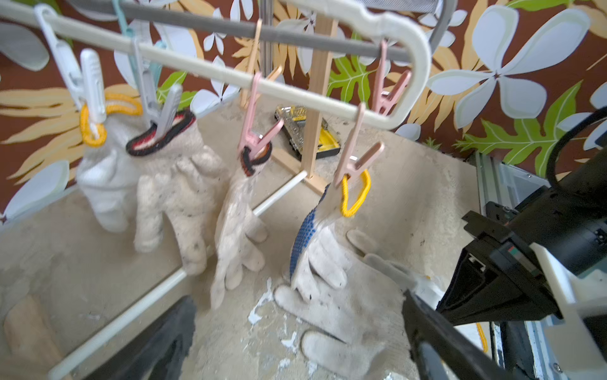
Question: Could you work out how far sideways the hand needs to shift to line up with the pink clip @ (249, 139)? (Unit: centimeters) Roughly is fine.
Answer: Left by 5 cm.

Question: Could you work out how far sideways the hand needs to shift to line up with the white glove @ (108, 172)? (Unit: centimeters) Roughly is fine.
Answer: Left by 21 cm.

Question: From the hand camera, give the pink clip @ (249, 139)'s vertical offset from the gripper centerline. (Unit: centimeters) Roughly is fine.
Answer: Up by 4 cm.

